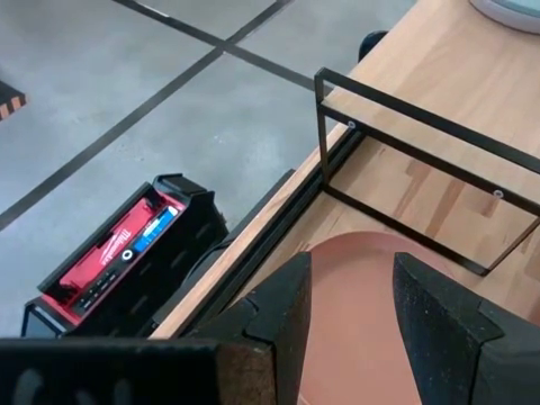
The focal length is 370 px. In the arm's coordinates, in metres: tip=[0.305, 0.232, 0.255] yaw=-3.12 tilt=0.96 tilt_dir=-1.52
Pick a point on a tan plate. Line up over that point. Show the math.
Tan plate: pixel (358, 371)
Going straight down, the gripper lands at: (352, 395)
Gap right in the picture ≈ 0.006 m
Gap up in the picture ≈ 0.021 m
Picture right, in the arm's axes = (cos(yaw), sin(yaw)) = (cos(-3.12), sin(-3.12)) = (-1.000, -0.022)
Picture up, in the arm's axes = (-sin(yaw), cos(yaw)) = (0.022, -1.000)
Move = gap right × picture right + gap up × picture up = 0.006 × (-1.000, -0.022) + 0.021 × (0.022, -1.000) = (-0.006, -0.021) m
Goal = tip + move = (0.305, 0.232) + (-0.006, -0.021) = (0.299, 0.211) m
Distance to move = √((-0.006)² + (-0.021)²) = 0.022 m
Lined up to begin with (within 0.02 m)? 0.022 ≥ 0.02, so no
